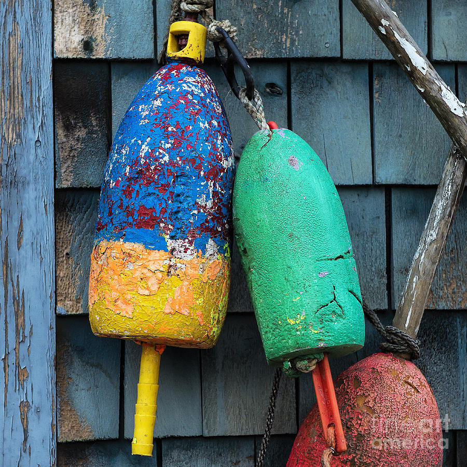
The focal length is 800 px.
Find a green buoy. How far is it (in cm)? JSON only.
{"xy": [295, 251], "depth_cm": 82.3}
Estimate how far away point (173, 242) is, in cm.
83.2
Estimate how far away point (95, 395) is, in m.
0.948
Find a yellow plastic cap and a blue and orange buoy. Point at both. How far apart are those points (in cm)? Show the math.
Yellow plastic cap: pixel (192, 42), depth: about 88.3 cm
Blue and orange buoy: pixel (164, 220), depth: about 83.1 cm
Difference across the image: about 20.0 cm
Depth difference = 88.3 - 83.1 = 5.2 cm
Total distance = sqrt(difference across the image^2 + depth difference^2) = sqrt(20.0^2 + 5.2^2) = 20.7 cm
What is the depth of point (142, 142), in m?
0.842
